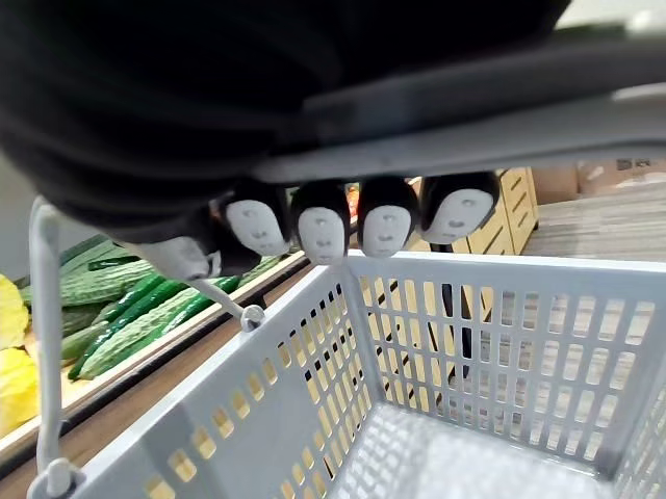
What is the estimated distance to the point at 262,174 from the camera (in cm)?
7.2

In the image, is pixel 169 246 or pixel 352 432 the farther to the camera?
pixel 352 432

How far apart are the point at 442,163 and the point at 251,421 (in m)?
0.21

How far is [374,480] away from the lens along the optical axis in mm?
289

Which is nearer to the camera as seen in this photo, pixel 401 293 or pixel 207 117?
pixel 207 117

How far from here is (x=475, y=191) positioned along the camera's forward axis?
0.07 m

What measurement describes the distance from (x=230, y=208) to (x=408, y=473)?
310mm

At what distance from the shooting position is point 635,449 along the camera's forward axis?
0.22m

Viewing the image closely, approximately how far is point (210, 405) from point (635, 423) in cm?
28.9

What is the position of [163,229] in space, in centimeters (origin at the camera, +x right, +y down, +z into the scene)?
(-3.6, -0.7, 7.1)

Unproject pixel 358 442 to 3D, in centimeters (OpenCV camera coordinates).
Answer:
(3.5, 18.4, 32.0)

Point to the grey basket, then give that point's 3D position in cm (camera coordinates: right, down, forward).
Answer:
(312, 395), at (-1.0, 11.5, 26.9)

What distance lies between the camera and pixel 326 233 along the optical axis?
0.265ft

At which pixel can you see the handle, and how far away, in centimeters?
(468, 146), 5.7 centimeters

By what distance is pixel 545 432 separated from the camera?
26.6 centimetres

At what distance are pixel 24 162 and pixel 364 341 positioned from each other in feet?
0.99

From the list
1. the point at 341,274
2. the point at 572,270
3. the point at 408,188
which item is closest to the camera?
the point at 408,188

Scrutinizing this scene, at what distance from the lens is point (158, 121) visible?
0.05 m

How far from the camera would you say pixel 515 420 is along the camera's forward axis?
285 millimetres
